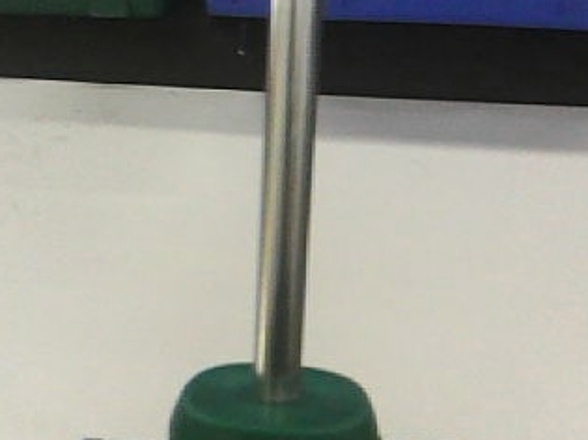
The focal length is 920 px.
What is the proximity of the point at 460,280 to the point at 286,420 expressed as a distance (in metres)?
0.573

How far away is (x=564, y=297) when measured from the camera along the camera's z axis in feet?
2.127

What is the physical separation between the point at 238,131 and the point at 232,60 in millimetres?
81

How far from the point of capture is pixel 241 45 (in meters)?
0.845

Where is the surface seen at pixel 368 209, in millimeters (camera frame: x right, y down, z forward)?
(58, -8, 723)

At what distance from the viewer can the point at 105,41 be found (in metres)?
0.870

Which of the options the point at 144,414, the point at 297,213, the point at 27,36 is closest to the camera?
the point at 297,213

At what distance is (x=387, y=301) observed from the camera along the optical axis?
65.3 cm

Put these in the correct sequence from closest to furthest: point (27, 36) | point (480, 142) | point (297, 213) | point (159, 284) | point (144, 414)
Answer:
point (297, 213) → point (144, 414) → point (159, 284) → point (480, 142) → point (27, 36)

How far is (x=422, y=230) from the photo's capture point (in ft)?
2.312

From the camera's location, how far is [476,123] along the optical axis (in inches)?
31.39

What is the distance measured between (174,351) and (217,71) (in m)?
0.318

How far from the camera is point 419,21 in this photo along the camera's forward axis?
0.834 meters

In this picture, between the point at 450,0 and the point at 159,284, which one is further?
the point at 450,0

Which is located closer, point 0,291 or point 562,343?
point 562,343

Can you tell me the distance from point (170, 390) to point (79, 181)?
0.777 feet

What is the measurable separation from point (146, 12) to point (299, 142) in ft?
2.593

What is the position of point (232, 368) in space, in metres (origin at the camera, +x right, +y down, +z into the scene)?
(-0.008, 0.019, 0.117)

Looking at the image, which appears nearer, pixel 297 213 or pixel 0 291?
pixel 297 213

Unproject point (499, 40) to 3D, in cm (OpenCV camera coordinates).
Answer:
(18.0, -15.8, 82.8)

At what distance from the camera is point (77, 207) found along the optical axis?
0.741m

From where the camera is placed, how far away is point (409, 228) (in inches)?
27.77
